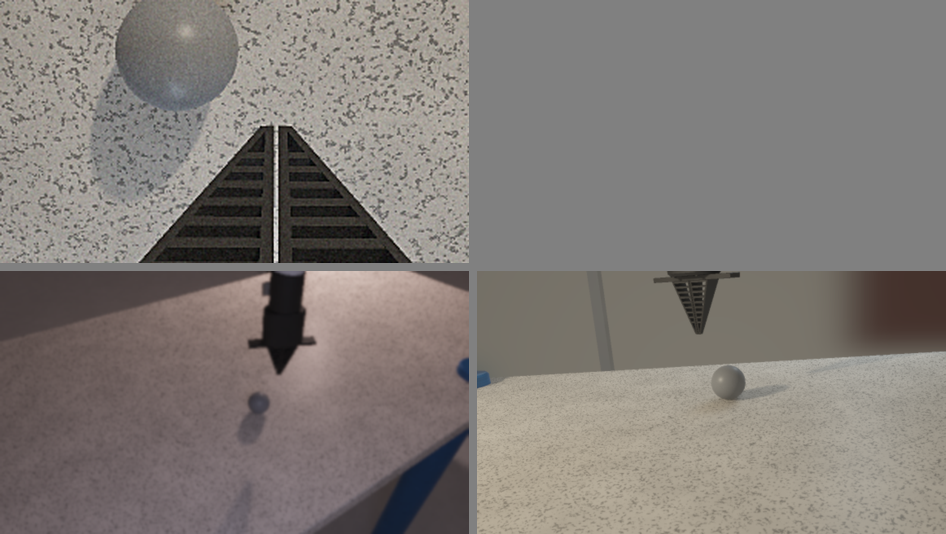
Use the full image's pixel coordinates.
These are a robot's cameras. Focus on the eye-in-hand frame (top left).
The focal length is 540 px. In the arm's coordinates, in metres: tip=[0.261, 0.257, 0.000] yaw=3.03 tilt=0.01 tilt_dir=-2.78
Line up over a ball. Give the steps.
Ball: at (177, 49)
Where the gripper would land: (274, 13)
Gap right in the image ≈ -0.031 m
Gap up in the image ≈ 0.004 m
Image right, in the arm's axes = (cos(yaw), sin(yaw)) = (cos(3.03), sin(3.03)) = (-0.994, 0.111)
Image up, in the arm's axes = (-sin(yaw), cos(yaw)) = (-0.111, -0.994)
Move = gap right × image right + gap up × image up = -0.031 × (-0.994, 0.111) + 0.004 × (-0.111, -0.994) = (0.030, -0.007) m
Goal = tip + move = (0.261, 0.257) + (0.030, -0.007) = (0.291, 0.250) m
Distance to move = √(0.030² + (-0.007)²) = 0.031 m
Lined up before the move (within 0.02 m)? 0.031 ≥ 0.02, so no
